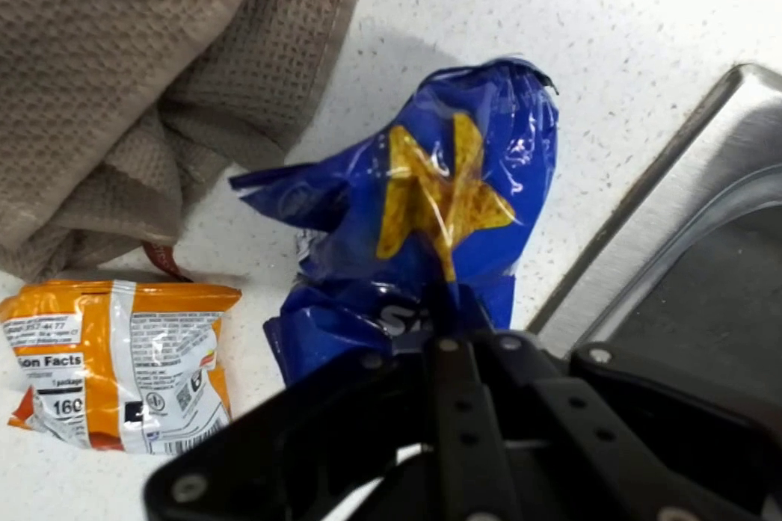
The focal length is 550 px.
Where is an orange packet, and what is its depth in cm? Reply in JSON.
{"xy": [117, 367], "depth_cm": 25.9}
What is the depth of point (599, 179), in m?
0.26
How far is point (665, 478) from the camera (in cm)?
7.8
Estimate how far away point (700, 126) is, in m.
0.25
